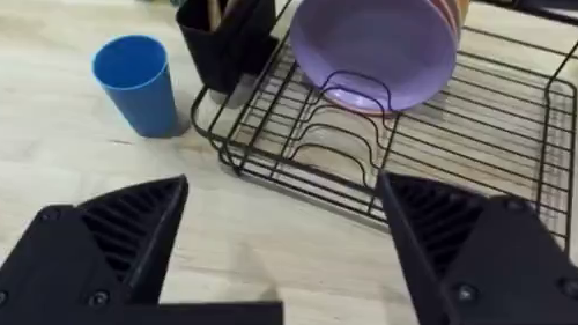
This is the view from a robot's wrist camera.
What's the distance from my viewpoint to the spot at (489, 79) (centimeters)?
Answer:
Estimated at 55.3 centimeters.
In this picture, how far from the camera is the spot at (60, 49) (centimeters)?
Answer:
Somewhere near 56.8 centimeters.
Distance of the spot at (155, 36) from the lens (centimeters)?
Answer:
58.3 centimeters.
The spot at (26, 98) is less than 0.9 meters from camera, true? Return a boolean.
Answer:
true
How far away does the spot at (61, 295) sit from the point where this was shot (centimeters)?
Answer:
It's 11.5 centimeters away.
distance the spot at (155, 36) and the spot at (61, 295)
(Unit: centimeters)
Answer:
Around 52.9 centimeters, point to point.
